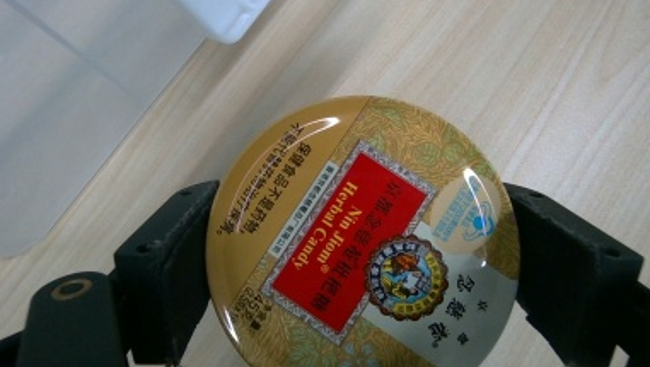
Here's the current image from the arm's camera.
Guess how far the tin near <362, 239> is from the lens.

It's about 3.0 in away.

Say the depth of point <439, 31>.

Its depth is about 6.7 in.

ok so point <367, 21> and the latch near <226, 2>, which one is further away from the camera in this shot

Point <367, 21>.

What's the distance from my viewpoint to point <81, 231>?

That's 6.1 in.

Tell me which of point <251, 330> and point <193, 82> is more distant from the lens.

That would be point <193, 82>.

